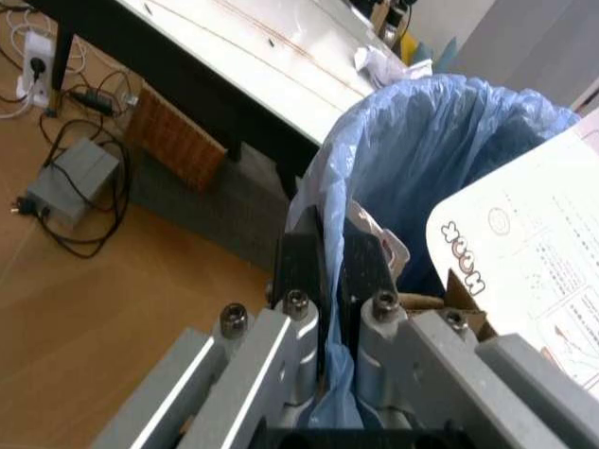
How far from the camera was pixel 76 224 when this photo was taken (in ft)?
3.00

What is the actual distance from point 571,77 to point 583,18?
0.22 metres

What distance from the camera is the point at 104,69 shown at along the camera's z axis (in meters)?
1.29

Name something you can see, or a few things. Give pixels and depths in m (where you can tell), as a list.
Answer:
- power box (74, 181): 0.932 m
- bin (442, 157)

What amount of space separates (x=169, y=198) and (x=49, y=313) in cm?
44.8

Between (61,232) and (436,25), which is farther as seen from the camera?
(436,25)

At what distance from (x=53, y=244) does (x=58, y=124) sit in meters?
0.39

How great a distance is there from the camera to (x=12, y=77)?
1040 millimetres

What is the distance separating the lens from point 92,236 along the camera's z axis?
3.054 ft

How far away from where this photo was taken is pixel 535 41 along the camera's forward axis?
57.03 inches

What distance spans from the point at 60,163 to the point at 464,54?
200.7 cm

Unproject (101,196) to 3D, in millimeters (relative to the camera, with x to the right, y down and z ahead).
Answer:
(-660, -71, 1015)

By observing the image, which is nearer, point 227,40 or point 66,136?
point 227,40

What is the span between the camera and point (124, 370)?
31.81 inches

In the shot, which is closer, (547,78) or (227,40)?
(227,40)

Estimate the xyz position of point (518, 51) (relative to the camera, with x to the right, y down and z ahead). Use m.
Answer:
(1.075, -0.638, 1.510)

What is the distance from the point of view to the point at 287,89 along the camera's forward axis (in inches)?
14.10

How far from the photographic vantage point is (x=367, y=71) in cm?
60.1
